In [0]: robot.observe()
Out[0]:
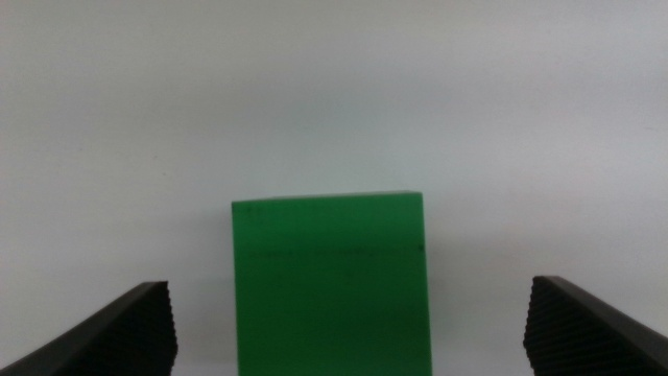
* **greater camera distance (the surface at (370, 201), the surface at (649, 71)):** surface at (649, 71)
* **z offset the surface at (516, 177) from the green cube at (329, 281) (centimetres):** 4.3
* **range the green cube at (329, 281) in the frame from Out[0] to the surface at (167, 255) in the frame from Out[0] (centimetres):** 7.8
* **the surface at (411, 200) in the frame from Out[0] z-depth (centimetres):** 11.8
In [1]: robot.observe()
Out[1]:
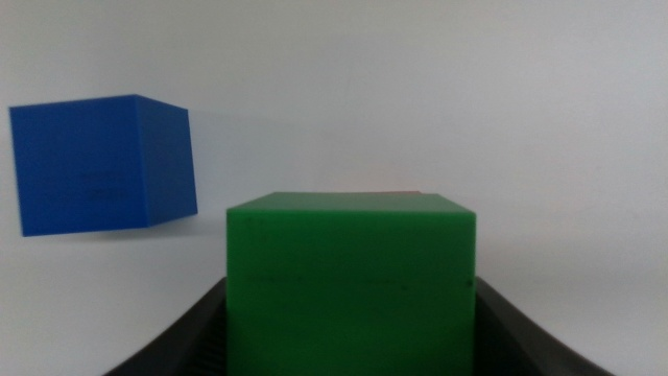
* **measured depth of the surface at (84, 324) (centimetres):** 22.1
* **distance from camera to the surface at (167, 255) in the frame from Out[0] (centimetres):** 16.9
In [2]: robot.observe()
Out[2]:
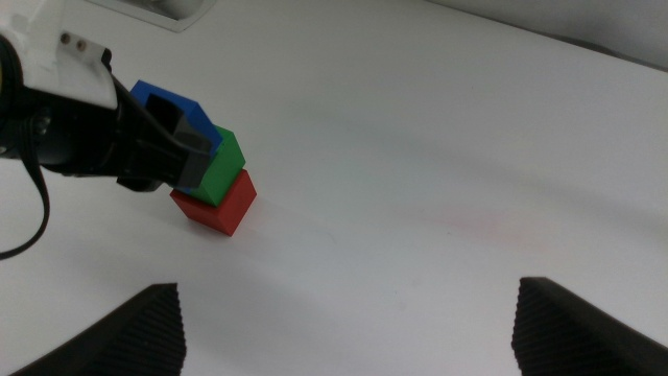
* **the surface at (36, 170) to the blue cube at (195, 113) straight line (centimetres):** 12.2
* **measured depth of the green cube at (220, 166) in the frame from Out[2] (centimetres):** 40.0
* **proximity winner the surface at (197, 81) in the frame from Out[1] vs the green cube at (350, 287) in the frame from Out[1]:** green cube at (350, 287) in the frame from Out[1]
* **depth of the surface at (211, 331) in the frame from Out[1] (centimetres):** 9.3
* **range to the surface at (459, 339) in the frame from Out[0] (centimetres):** 16.0
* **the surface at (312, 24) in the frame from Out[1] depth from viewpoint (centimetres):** 21.4
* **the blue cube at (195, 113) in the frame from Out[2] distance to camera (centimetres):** 33.9
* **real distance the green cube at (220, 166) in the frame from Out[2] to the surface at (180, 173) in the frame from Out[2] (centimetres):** 10.4
